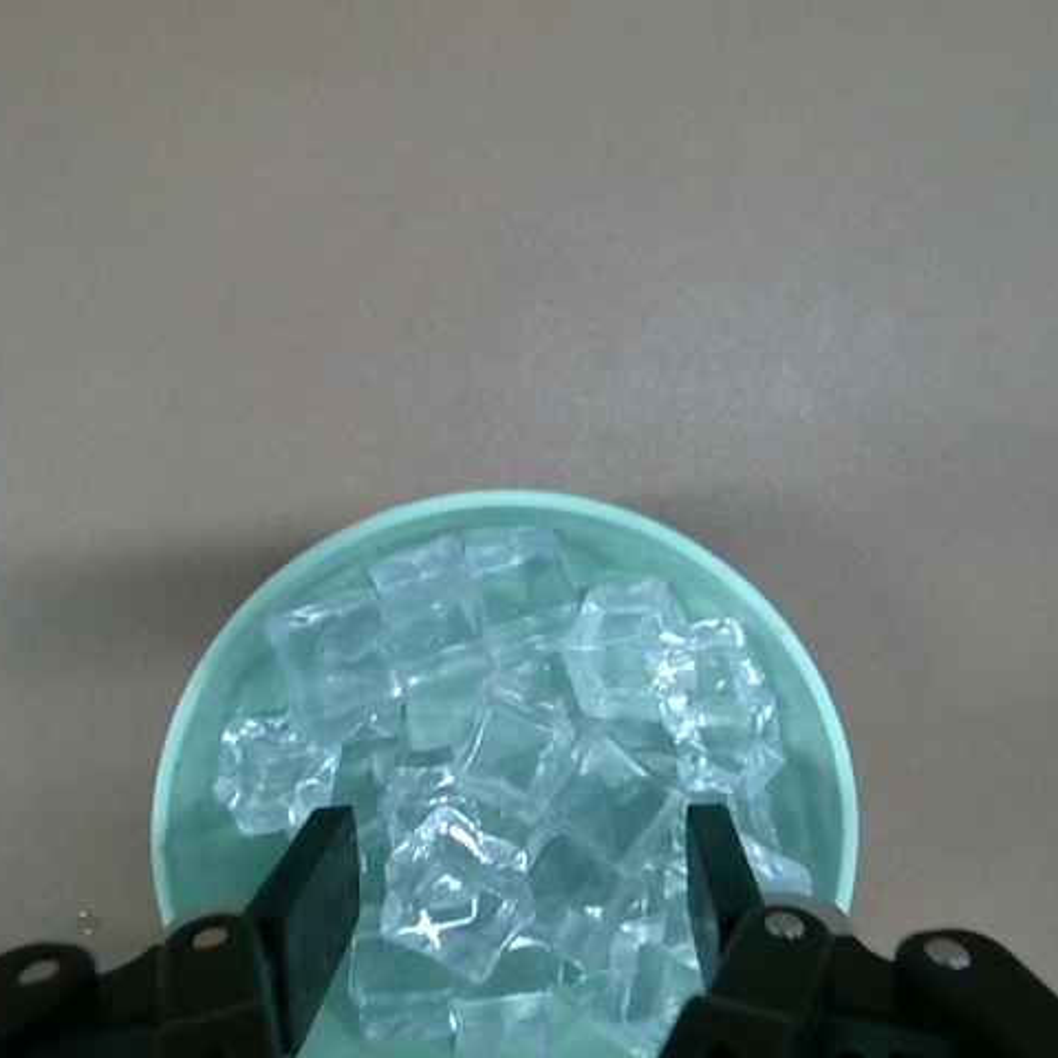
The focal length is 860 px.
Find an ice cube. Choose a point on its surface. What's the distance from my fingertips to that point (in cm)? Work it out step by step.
Where the fingertips would meet: pixel (519, 843), depth ≈ 16.4 cm
Ice cube: pixel (607, 644), depth ≈ 17.5 cm
Ahead = object depth - fingertip depth = 17.5 - 16.4 = 1.1 cm
Right of the fingertips ≈ 1.7 cm
Down from the fingertips ≈ -3.7 cm
Total distance = sqrt(ahead^2 + right^2 + down^2) = sqrt(1.1^2 + 1.7^2 + (-3.7)^2) = 4.2 cm
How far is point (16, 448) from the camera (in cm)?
20.8
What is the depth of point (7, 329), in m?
0.206
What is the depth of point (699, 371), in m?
0.211
